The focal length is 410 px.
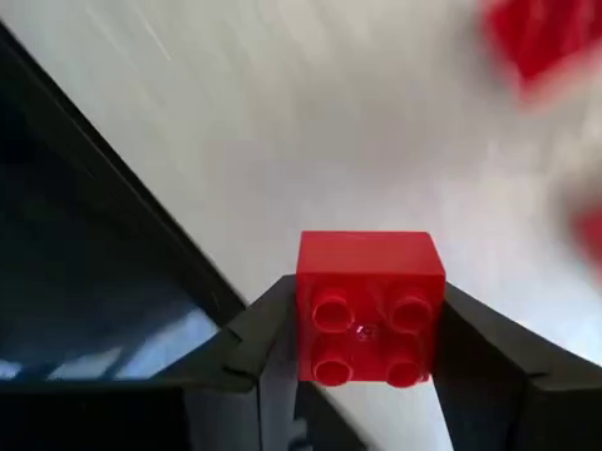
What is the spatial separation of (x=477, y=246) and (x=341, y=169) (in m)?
0.06

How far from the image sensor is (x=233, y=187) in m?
0.18

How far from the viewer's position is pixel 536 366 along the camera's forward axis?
0.06 metres

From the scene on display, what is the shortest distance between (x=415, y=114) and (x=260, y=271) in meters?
0.10

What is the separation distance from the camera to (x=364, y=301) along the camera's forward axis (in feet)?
0.28

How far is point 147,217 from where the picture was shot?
0.19 m

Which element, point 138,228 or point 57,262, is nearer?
point 138,228

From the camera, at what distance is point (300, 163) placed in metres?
0.17

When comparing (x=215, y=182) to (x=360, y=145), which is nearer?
(x=360, y=145)

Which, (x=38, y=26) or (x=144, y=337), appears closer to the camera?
(x=38, y=26)

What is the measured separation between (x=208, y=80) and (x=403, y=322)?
0.399 feet

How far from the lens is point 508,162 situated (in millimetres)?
145

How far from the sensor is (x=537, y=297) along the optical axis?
16.5 cm

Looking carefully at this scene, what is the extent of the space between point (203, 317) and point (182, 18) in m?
0.14

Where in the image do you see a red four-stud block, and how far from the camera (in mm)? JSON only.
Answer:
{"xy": [366, 318], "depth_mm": 88}

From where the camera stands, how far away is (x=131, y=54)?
16.3 cm

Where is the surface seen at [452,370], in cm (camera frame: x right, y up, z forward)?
(3.3, -3.1, 8.6)

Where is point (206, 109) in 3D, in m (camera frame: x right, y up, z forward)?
(-0.038, 0.046, 0.165)
